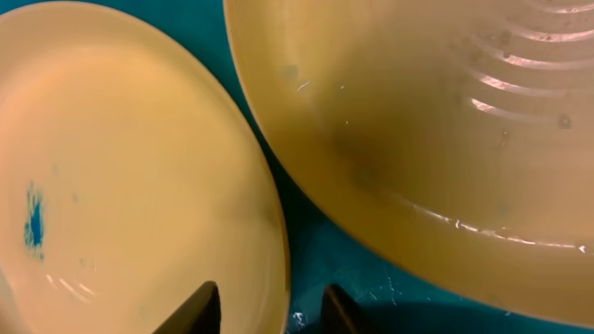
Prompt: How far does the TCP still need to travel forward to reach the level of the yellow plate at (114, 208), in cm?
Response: Something like 5.9cm.

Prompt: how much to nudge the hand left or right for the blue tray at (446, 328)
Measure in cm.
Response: Probably 6.4cm right.

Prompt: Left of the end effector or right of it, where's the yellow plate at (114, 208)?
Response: Pretty sure it's left.

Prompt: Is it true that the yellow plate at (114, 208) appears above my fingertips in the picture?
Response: Yes.

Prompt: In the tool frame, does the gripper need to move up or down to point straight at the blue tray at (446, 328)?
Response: Go down.

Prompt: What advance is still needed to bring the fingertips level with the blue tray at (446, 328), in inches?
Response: 0.5in or so.

